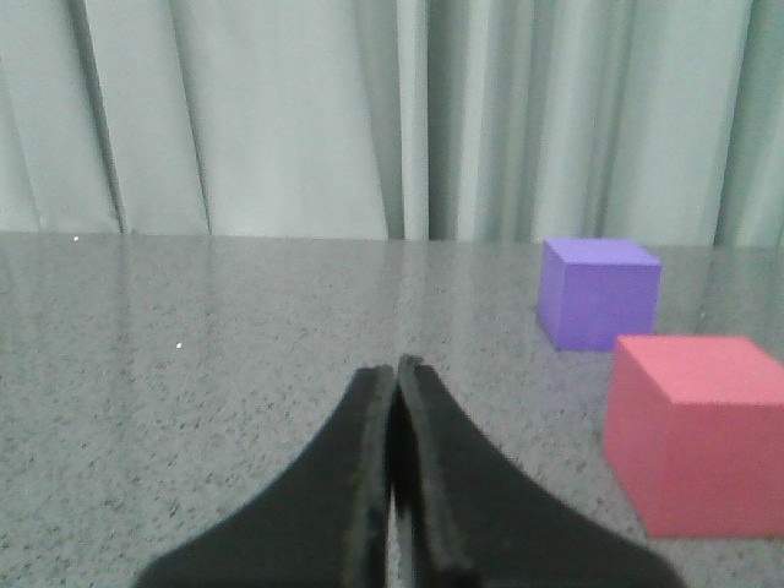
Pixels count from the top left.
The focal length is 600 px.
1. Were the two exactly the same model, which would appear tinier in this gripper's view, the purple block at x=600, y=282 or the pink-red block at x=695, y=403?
the purple block
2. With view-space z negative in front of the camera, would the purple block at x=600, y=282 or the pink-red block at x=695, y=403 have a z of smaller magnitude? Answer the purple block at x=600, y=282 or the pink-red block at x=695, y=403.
the pink-red block
